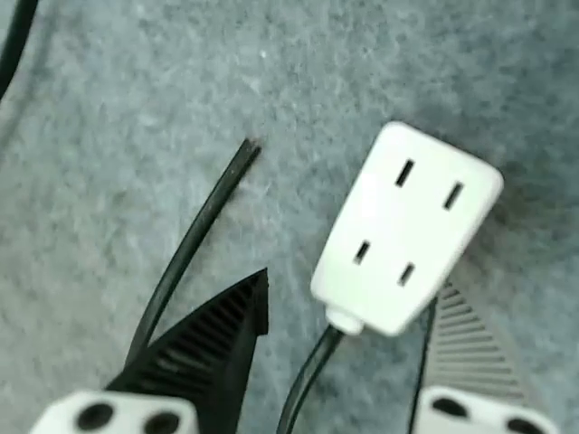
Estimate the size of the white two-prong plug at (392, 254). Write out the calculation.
True size ≈ 5.6 cm
Endpoints: (352, 334), (449, 145)
Apparent size = √((449 − 352)² + (334 − 145)²) = 212 px
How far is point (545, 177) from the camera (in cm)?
10.6
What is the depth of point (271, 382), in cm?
14.7
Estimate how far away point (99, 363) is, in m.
0.16
